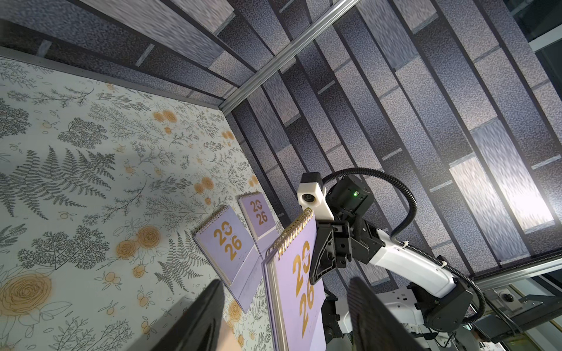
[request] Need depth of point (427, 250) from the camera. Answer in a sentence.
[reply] I'd estimate 0.739 meters.
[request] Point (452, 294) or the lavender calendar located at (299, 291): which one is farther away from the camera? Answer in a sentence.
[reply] Point (452, 294) is the more distant one.
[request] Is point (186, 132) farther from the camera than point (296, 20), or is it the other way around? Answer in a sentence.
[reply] Point (296, 20), it's more distant.
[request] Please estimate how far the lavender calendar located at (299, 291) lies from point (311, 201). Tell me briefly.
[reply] 0.131 meters
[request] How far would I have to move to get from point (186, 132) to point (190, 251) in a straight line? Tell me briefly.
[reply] Straight line: 0.330 meters.
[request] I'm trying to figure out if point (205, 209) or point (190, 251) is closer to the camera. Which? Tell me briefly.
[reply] Point (190, 251), I think.
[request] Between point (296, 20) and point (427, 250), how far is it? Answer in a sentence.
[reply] It's about 0.913 meters.
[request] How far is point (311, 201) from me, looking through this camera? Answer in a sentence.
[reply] The depth is 0.302 meters.
